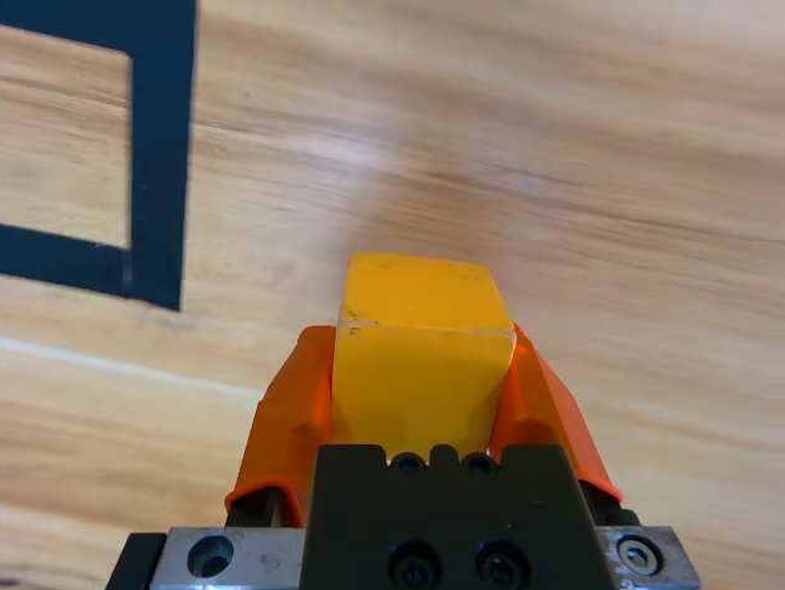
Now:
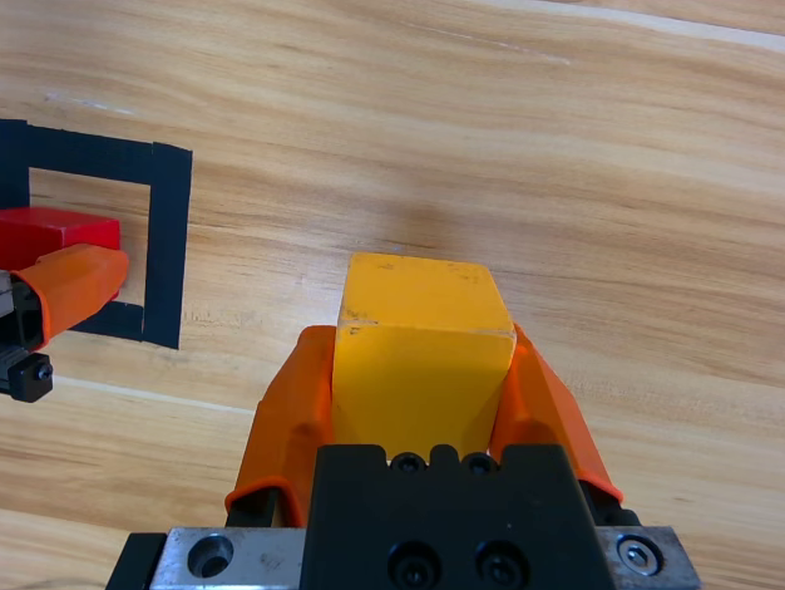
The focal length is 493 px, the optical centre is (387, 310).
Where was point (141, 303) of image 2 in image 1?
[125, 244]
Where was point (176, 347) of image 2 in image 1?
[176, 308]
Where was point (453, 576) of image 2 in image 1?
on the gripper
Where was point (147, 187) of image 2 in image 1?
[129, 61]
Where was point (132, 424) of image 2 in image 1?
[118, 405]
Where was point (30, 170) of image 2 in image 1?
out of view
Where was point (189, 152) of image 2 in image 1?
[194, 4]
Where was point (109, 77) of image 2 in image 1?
out of view
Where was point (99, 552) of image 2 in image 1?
[85, 547]
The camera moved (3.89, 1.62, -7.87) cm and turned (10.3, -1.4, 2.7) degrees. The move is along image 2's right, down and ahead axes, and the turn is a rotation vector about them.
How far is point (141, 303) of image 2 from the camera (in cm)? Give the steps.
Match in image 1: (125, 244)
Lens distortion: small
Without the rotation = (125, 244) rotated by (-10.3, 1.4, -2.7) degrees = (141, 345)
Shift in y = 345 - 303 = 42 px
Pixels from centre = 345 - 310 = 35 px
Depth = (focal length * move down - pixels from centre * move ahead) / shift = (493 * 1.62 - 35 * (-7.87)) / 42 = (798.66 - (-275.45)) / 42 = 1074.11 / 42 = 25.6 cm
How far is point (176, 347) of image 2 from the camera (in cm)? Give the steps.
Match in image 1: (176, 308)
Lens distortion: small
Without the rotation = (176, 308) rotated by (-10.3, 1.4, -2.7) degrees = (189, 407)
Shift in y = 407 - 347 = 60 px
Pixels from centre = 407 - 310 = 97 px
Depth = (focal length * move down - pixels from centre * move ahead) / shift = (493 * 1.62 - 97 * (-7.87)) / 60 = (798.66 - (-763.39)) / 60 = 1562.05 / 60 = 26.0 cm
